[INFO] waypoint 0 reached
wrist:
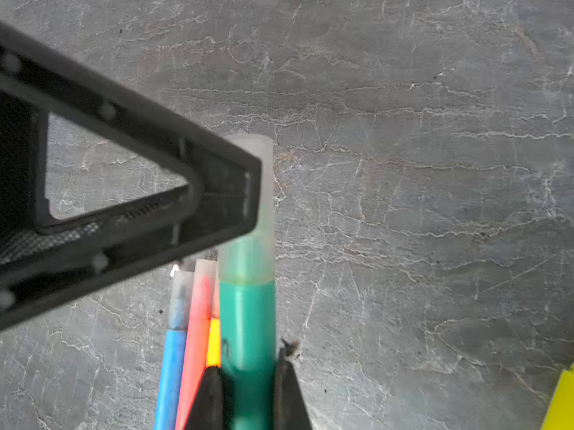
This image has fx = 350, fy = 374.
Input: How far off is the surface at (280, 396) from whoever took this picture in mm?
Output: 81 mm from the camera.
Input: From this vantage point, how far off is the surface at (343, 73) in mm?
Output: Maybe 234 mm.
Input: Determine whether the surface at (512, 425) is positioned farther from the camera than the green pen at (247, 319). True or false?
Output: true
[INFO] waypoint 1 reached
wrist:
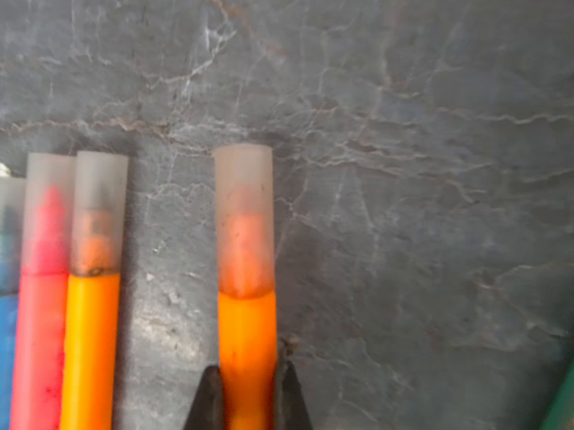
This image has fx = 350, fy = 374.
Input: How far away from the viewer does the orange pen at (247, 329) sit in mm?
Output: I'd say 87 mm.
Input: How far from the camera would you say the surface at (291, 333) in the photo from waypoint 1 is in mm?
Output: Maybe 114 mm.
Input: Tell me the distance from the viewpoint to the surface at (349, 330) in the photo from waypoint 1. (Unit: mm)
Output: It's roughly 114 mm from the lens.
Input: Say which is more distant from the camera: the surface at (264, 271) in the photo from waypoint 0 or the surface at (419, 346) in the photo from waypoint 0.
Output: The surface at (419, 346) in the photo from waypoint 0, it's more distant.
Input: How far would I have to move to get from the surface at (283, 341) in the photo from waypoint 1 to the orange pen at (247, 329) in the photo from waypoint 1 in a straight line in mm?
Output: Approximately 31 mm.
